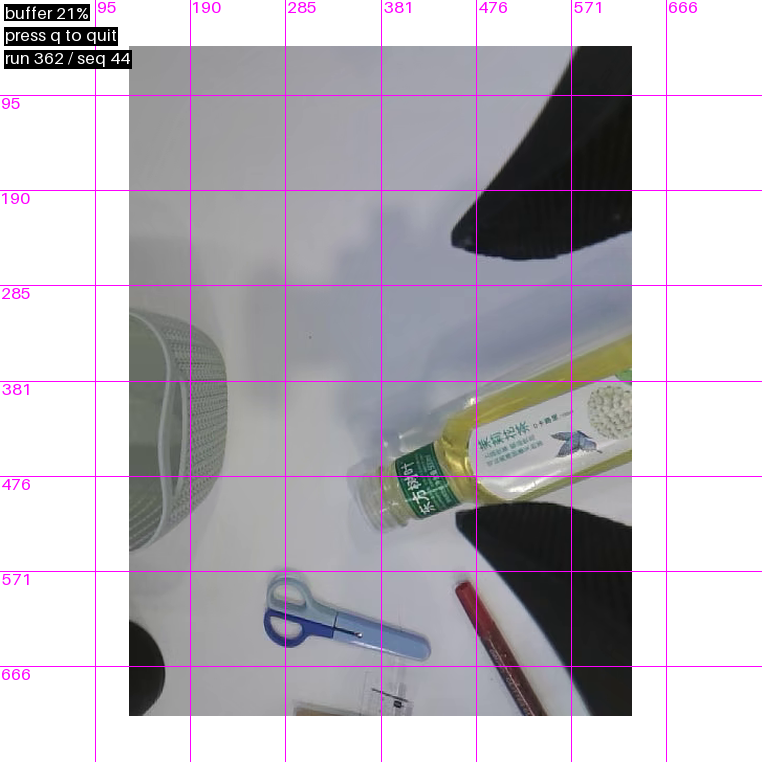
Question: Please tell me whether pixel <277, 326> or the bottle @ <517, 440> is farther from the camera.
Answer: pixel <277, 326>

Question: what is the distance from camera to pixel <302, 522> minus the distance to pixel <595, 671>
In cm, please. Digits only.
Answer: 31.2

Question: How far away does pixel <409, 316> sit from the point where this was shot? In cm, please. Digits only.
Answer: 35.1

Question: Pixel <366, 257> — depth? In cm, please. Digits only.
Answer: 35.6

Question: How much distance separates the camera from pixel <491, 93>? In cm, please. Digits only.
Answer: 33.0

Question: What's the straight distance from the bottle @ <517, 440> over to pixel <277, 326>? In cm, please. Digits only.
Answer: 18.9

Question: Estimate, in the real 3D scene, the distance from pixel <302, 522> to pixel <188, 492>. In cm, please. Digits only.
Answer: 9.2

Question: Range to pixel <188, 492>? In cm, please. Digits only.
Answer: 32.5

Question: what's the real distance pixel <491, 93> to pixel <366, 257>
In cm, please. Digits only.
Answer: 12.8

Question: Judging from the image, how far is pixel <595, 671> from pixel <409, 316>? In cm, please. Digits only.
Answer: 29.5

